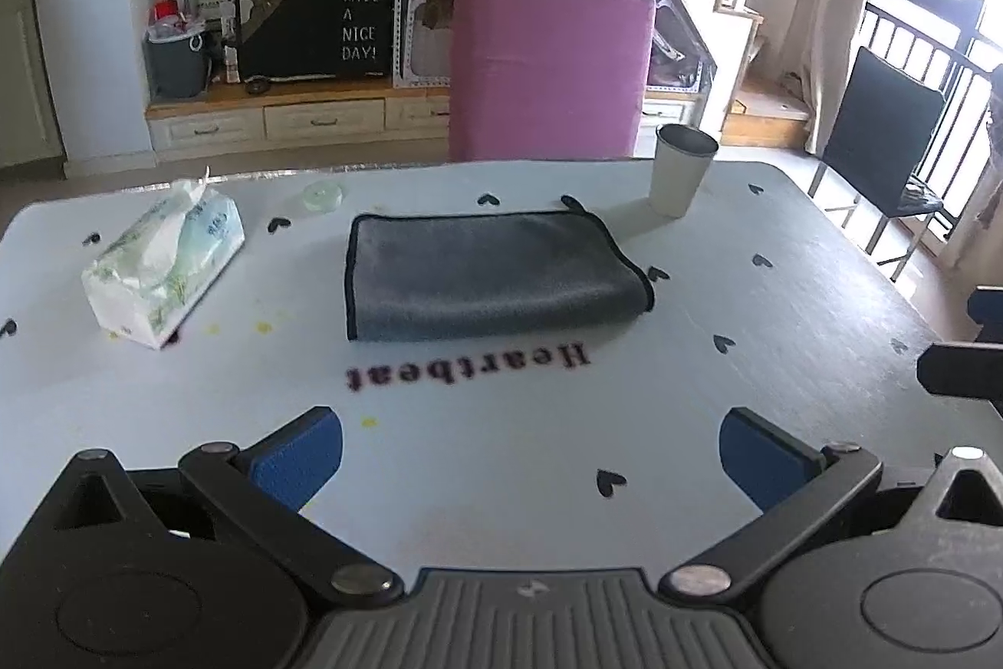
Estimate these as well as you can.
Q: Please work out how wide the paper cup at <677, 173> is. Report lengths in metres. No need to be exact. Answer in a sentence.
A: A gripper closing on the paper cup at <677, 173> needs an opening of about 0.07 m.
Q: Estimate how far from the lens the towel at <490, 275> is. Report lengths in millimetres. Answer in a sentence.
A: From the lens, the towel at <490, 275> is about 582 mm away.
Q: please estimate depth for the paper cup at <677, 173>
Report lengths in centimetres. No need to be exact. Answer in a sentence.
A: Along the camera's viewing axis, the paper cup at <677, 173> is 69 cm out.
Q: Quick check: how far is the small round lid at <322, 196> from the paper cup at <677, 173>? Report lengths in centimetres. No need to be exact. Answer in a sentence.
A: The paper cup at <677, 173> lies at a distance from the small round lid at <322, 196> of about 44 cm.
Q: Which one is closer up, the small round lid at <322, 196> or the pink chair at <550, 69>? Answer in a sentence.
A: Between the pink chair at <550, 69> and the small round lid at <322, 196>, the nearer to the camera turns out to be the small round lid.
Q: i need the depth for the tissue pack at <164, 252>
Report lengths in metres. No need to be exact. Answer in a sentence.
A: Seen from the camera, the tissue pack at <164, 252> lies at a depth of 0.46 m.
